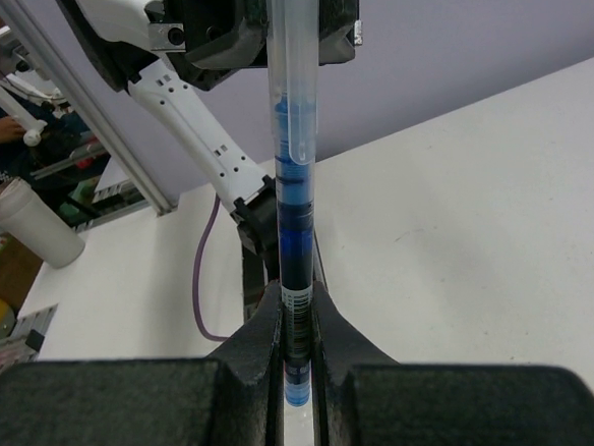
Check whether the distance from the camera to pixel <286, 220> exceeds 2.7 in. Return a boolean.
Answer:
True
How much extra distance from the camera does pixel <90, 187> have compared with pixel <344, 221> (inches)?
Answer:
39.4 in
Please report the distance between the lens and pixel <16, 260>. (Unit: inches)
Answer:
87.5 in
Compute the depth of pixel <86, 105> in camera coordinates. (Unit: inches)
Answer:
26.9 in
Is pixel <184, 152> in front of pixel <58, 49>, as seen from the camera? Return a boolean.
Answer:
False
